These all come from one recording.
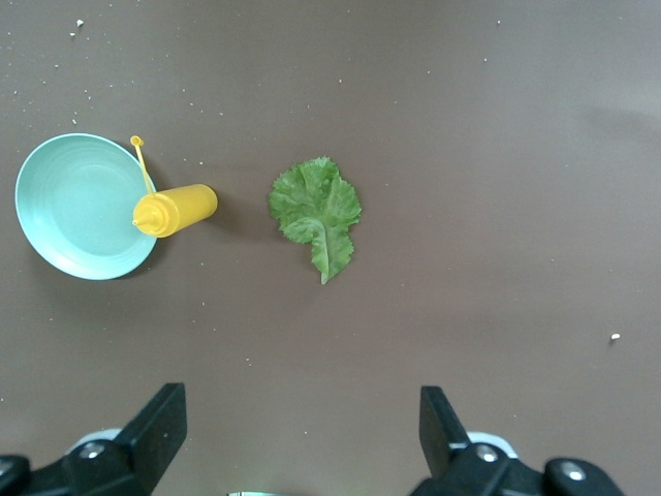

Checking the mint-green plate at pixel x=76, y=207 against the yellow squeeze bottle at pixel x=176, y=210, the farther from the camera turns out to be the mint-green plate.
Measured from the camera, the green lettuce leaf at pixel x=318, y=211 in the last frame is 21.3 inches away.
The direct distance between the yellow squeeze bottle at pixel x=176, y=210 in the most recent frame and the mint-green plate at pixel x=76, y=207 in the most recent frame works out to 9.4 inches.
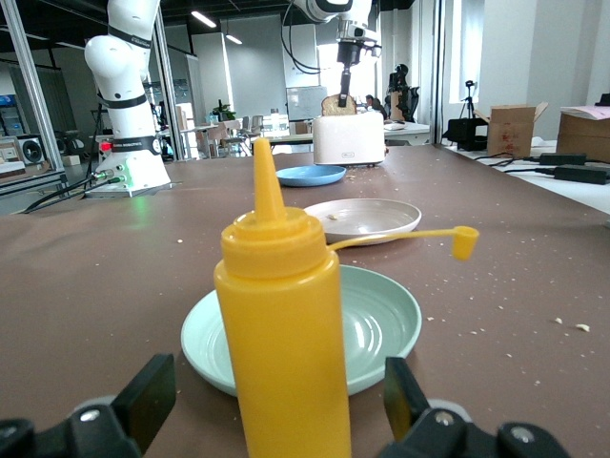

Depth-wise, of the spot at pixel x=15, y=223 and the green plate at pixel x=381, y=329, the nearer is the green plate at pixel x=381, y=329.
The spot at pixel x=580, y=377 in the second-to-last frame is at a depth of 23.4 inches.
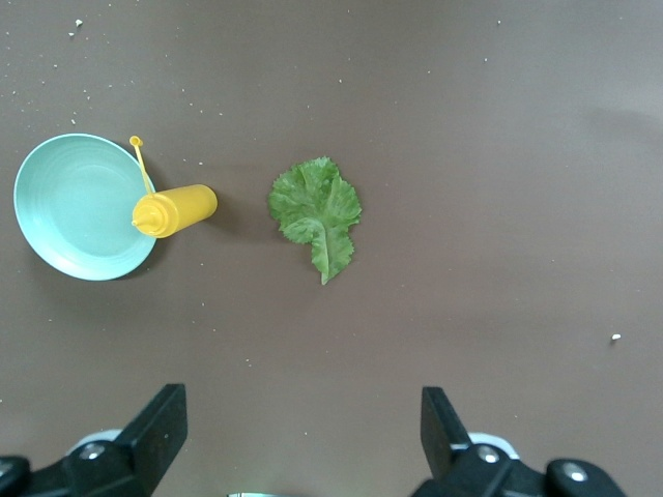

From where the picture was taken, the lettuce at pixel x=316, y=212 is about 21.4 inches away.
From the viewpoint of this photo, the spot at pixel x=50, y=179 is 21.4 inches away.
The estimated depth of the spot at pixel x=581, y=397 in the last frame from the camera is 23.7 inches.
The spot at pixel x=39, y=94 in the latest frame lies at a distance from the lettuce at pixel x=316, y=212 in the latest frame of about 15.7 inches.
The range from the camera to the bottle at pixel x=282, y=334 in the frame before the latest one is 4.9 inches.
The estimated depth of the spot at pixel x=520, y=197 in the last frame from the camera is 21.3 inches.
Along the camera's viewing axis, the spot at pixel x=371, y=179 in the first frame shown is 21.3 inches out.
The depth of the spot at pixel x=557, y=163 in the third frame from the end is 20.8 inches.
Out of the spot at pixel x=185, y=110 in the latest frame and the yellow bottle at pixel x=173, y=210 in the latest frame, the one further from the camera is the spot at pixel x=185, y=110 in the latest frame.
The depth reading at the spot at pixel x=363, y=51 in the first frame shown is 19.9 inches.
